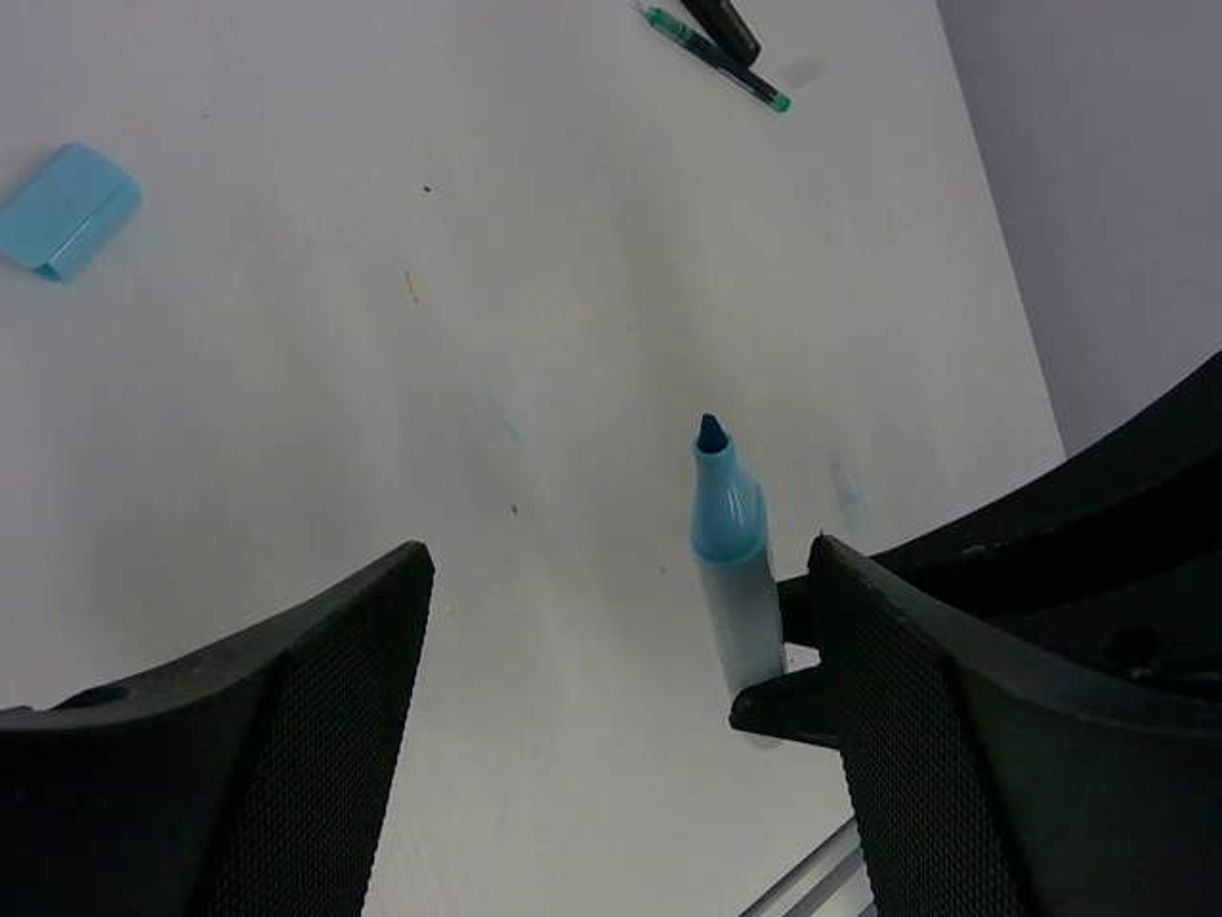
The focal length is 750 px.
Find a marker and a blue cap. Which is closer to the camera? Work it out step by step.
Marker: at (697, 46), depth ≈ 43.0 cm
Blue cap: at (79, 199), depth ≈ 21.9 cm
Compare the depths: 21.9 < 43.0
Closer to the camera: blue cap
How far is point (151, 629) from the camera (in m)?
0.223
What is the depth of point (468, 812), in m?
0.272
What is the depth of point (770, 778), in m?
0.368
